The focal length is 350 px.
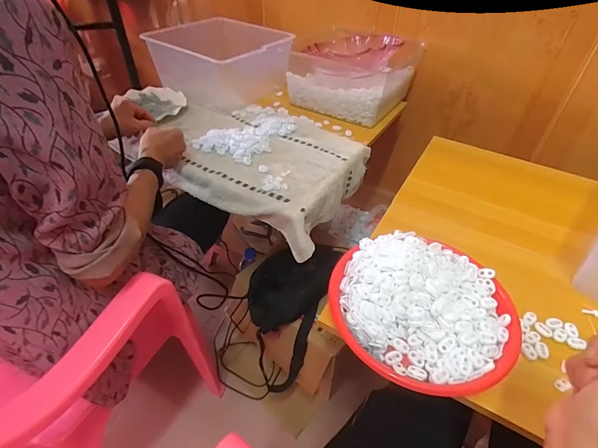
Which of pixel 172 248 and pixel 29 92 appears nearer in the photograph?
pixel 29 92

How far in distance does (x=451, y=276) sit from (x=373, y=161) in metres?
0.783

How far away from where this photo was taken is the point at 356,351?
431 millimetres

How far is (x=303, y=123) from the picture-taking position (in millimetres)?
830

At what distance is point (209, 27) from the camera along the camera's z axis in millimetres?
960

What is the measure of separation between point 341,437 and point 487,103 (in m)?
0.845

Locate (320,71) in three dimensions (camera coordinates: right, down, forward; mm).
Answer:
(56, -387, 893)

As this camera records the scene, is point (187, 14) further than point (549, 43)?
Yes

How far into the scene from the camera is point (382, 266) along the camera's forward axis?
48.8 centimetres

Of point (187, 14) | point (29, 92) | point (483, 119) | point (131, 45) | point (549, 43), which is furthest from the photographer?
point (187, 14)

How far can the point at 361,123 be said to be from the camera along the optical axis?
0.841 m

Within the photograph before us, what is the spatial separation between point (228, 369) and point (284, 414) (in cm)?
18.1

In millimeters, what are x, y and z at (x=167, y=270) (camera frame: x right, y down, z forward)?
(-232, 82, 622)

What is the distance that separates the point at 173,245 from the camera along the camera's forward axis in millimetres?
665

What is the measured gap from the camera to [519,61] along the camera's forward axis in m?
0.820

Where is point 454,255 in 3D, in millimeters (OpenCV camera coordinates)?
(228, 47, 518)

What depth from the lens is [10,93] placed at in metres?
0.303

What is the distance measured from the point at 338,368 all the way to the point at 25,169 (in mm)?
773

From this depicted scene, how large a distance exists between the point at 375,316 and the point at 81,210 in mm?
367

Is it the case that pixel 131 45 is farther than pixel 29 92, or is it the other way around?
pixel 131 45

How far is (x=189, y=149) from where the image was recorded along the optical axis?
2.423 feet

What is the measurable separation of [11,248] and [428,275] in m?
0.497

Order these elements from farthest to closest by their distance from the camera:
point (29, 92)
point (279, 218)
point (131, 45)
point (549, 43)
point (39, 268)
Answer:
point (131, 45) → point (549, 43) → point (279, 218) → point (39, 268) → point (29, 92)
